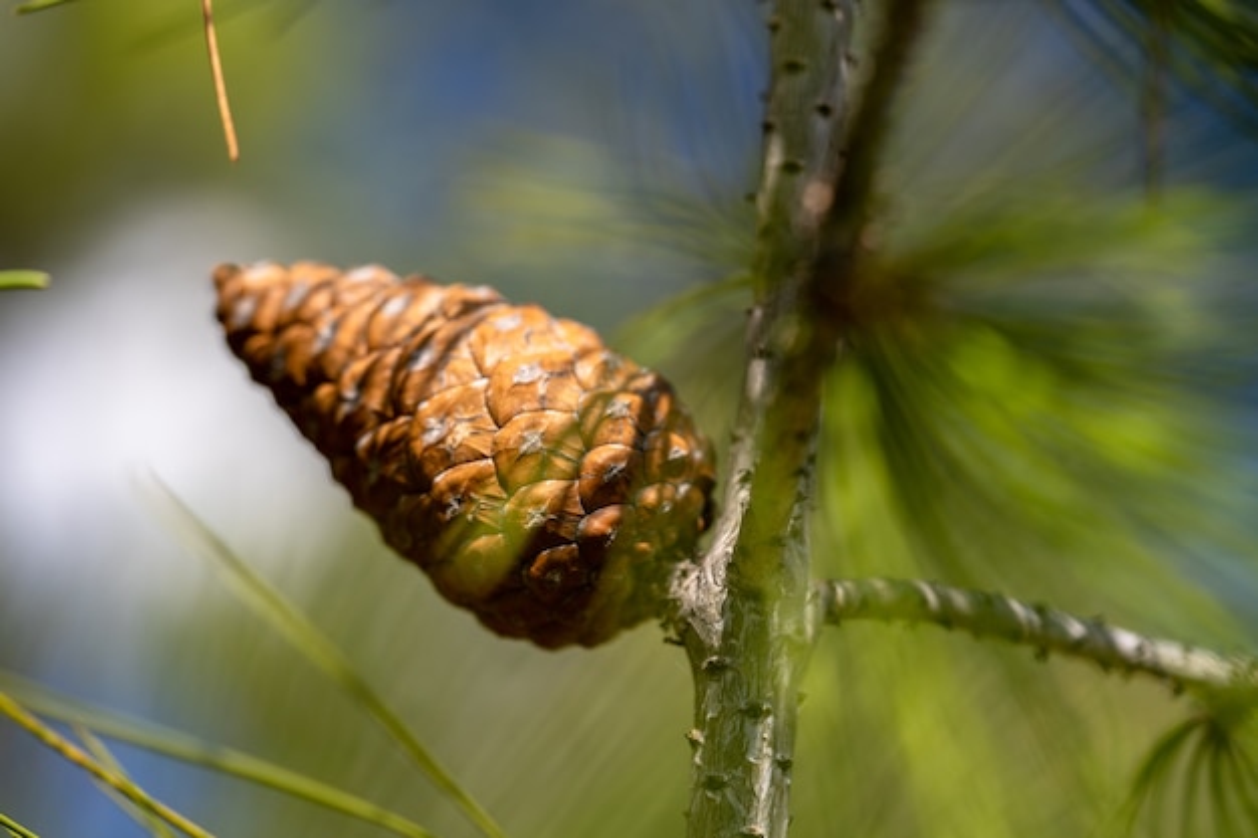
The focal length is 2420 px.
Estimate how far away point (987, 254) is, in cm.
38.2
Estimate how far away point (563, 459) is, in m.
0.358
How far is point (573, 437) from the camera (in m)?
0.361
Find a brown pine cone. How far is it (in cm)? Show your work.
Position in the image: (485, 439)
Edge pixels: (216, 270), (670, 563)
Apparent size = sqrt((670 - 216)^2 + (563 - 270)^2) = 540 px
Actual size: about 8.2 cm
Depth = focal length * actual size / apparent size = 2420 * 8.2 / 540 = 36.7 cm
